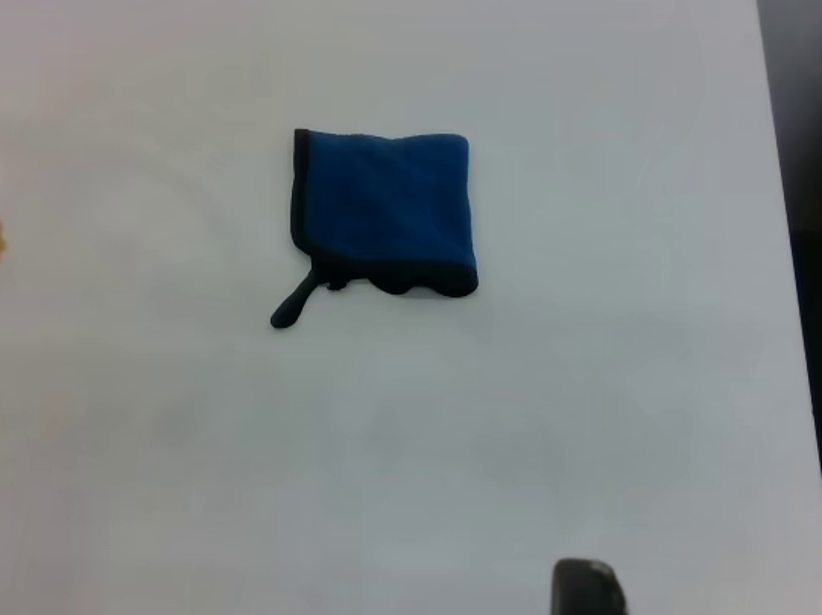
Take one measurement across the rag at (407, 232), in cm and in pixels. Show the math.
Real size ≈ 11.2 cm
Endpoints: (290, 229), (471, 234)
Apparent size = √((471 − 290)² + (234 − 229)²) = 181 px
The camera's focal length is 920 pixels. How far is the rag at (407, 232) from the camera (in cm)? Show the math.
Distance = focal length × real size ÷ apparent size = 920 × 11.2 ÷ 181 = 56.9 cm
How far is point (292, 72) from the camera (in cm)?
63.2
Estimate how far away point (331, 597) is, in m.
0.477
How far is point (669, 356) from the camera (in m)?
0.546
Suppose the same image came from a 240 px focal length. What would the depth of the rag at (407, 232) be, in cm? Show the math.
Distance = focal length × real size ÷ apparent size = 240 × 11.2 ÷ 181 = 14.9 cm
